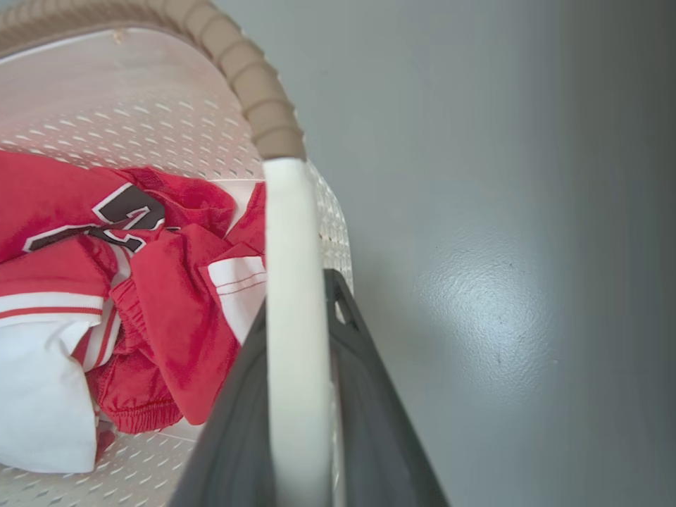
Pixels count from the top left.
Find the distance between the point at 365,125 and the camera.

21.4 cm

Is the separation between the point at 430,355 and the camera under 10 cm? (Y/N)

N

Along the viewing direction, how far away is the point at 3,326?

15.5 cm

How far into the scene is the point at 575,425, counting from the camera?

18.7 cm

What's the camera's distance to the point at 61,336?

16.3 cm

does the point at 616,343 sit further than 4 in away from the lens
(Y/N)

Y

